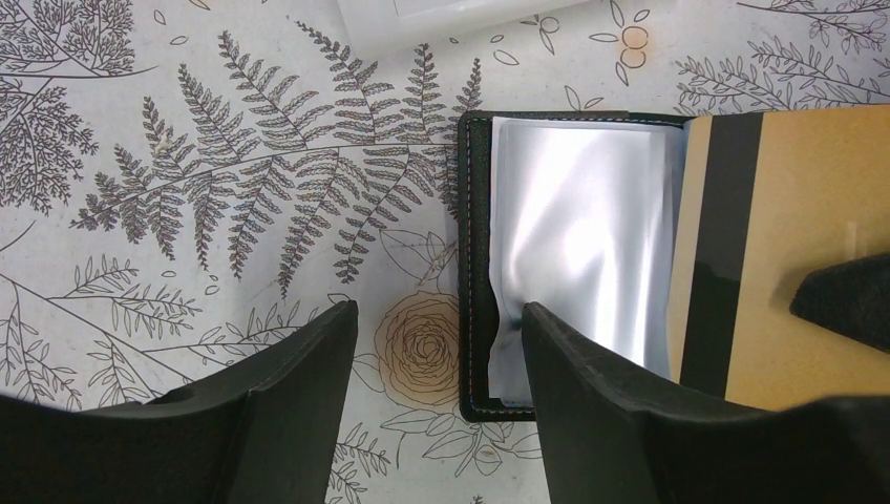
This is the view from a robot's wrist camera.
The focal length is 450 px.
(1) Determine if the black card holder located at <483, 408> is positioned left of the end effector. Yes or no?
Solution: No
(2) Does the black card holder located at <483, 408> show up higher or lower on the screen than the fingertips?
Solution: Lower
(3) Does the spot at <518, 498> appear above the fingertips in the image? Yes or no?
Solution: No
